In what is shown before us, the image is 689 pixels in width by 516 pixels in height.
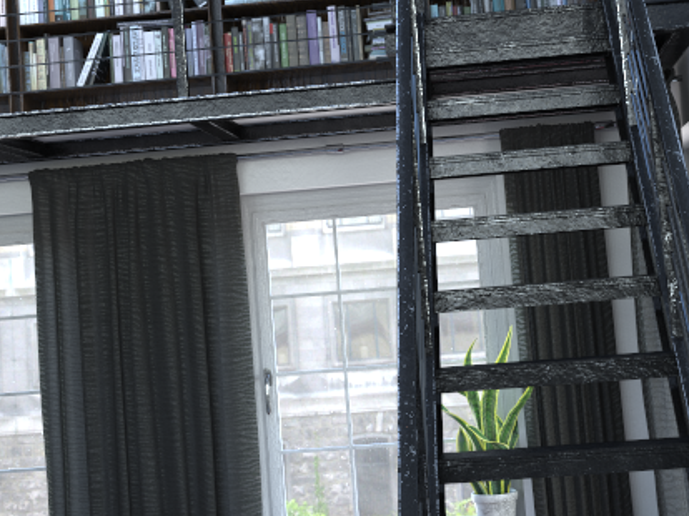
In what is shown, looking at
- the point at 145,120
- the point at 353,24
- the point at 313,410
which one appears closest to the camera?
the point at 145,120

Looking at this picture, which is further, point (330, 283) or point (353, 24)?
point (330, 283)

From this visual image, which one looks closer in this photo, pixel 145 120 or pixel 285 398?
pixel 145 120

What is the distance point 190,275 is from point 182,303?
0.44 ft

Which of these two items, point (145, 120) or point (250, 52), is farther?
point (250, 52)

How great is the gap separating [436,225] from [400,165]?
0.61m

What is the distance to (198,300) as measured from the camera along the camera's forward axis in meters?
6.45

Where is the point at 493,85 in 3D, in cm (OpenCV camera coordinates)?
(56, -65, 554)

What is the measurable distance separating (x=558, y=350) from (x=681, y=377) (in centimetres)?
313

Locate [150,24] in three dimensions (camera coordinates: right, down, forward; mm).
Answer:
(-845, -1017, 6364)

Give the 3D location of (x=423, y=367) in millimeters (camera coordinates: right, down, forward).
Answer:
(171, 233, 3214)

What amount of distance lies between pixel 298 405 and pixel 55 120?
178 centimetres

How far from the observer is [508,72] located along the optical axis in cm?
550

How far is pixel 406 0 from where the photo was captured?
3588 mm

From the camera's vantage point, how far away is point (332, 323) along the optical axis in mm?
6665

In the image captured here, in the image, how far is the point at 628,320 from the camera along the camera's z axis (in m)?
6.38

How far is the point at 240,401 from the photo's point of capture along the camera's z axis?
6.46 m

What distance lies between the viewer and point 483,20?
4361mm

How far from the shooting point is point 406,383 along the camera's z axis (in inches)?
105

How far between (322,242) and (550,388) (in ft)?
3.97

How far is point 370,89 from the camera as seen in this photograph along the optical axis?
5587 millimetres

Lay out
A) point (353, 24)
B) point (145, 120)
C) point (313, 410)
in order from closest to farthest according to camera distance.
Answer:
1. point (145, 120)
2. point (353, 24)
3. point (313, 410)

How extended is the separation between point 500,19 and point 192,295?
99.8 inches
